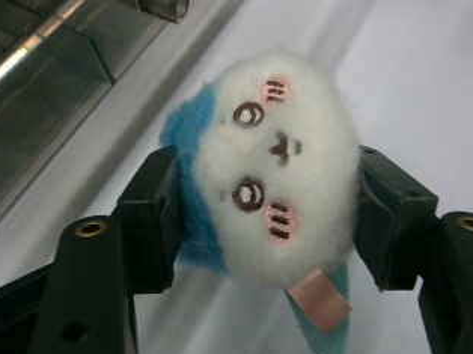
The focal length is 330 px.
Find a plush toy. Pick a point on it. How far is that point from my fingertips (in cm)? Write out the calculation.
Where the fingertips would meet: pixel (252, 166), depth ≈ 10.8 cm
Plush toy: pixel (261, 134), depth ≈ 7.3 cm
Forward = object depth - fingertip depth = 7.3 - 10.8 = -3.5 cm
Right of the fingertips ≈ 0.1 cm
Down from the fingertips ≈ -0.6 cm
Total distance = √(forward² + right² + down²) = √((-3.5)² + 0.1² + (-0.6)²) = 3.6 cm
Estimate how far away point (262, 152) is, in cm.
7.2
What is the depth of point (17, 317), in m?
0.063
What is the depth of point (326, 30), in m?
0.196
